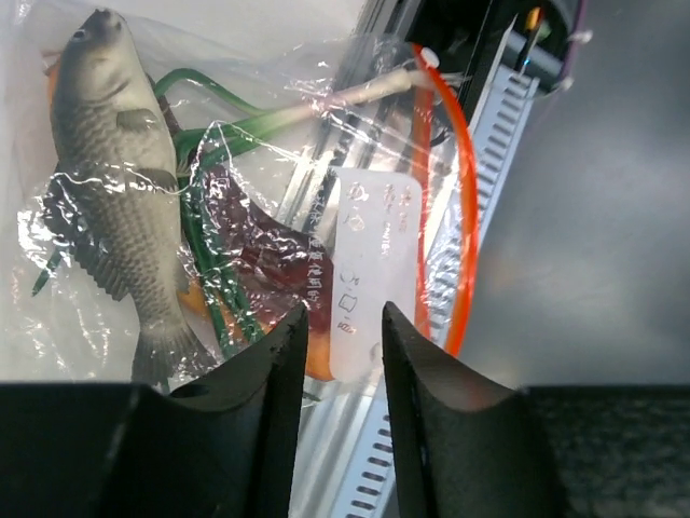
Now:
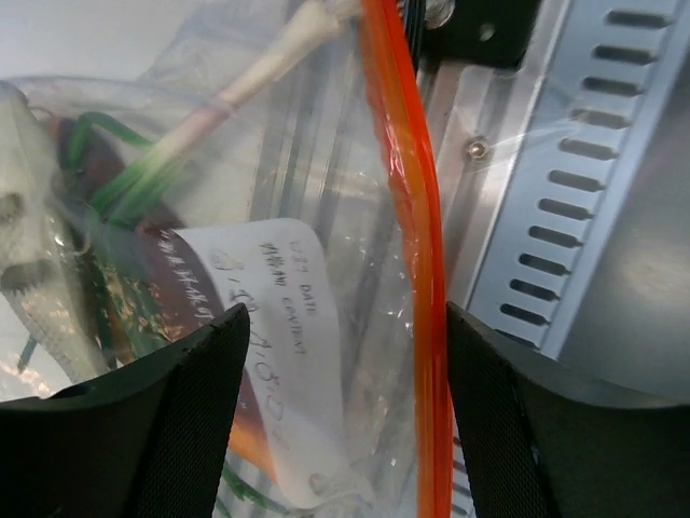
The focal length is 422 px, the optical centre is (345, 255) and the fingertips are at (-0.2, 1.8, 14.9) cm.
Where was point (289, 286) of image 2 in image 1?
[392, 214]
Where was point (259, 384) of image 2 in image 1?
[339, 286]
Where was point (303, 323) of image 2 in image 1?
[393, 237]
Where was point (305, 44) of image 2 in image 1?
[398, 88]
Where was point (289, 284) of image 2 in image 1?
[392, 212]
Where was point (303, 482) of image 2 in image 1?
[361, 356]
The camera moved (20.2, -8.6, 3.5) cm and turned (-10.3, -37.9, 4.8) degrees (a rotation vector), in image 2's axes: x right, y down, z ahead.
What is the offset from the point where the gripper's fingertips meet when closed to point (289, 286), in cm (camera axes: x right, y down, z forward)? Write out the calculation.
In image 1: (392, 214)
Lens distortion: small
Without the rotation = (392, 214) rotated by (10.3, 37.9, -4.8) degrees = (758, 78)
Disparity in x = 758 - 289 = 469 px
Pixels from centre = 758 - 345 = 413 px
Depth = (focal length * move right - pixels from centre * move ahead) / disparity = (422 * 20.2 - 413 * 3.5) / 469 = (8524.4 - 1445.5) / 469 = 7078.9 / 469 = 15.1 cm
Right of the camera = (x - centre x) * depth / focal length = (289 - 345) * 15.1 / 422 = -2.0 cm
Down from the camera = (y - centre y) * depth / focal length = (286 - 255) * 15.1 / 422 = 1.1 cm
From the fingertips = (right, down, depth) - fingertips = (-2.0, 1.1, 15.1) - (-0.2, 1.8, 14.9) = (-1.8, -0.7, 0.2) cm
Would closing now pinch that exact spot? maybe
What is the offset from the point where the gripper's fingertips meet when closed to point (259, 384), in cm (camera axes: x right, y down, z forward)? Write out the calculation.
In image 1: (339, 286)
Lens distortion: small
Without the rotation = (339, 286) rotated by (10.3, 37.9, -4.8) degrees = (665, 191)
Disparity in x = 665 - 259 = 406 px
Pixels from centre = 665 - 345 = 320 px
Depth = (focal length * move right - pixels from centre * move ahead) / disparity = (422 * 20.2 - 320 * 3.5) / 406 = (8524.4 - 1120) / 406 = 7404.4 / 406 = 18.2 cm
Right of the camera = (x - centre x) * depth / focal length = (259 - 345) * 18.2 / 422 = -3.7 cm
Down from the camera = (y - centre y) * depth / focal length = (384 - 255) * 18.2 / 422 = 5.6 cm
From the fingertips = (right, down, depth) - fingertips = (-3.7, 5.6, 18.2) - (-0.2, 1.8, 14.9) = (-3.5, 3.8, 3.3) cm
Would closing now pinch that exact spot? no
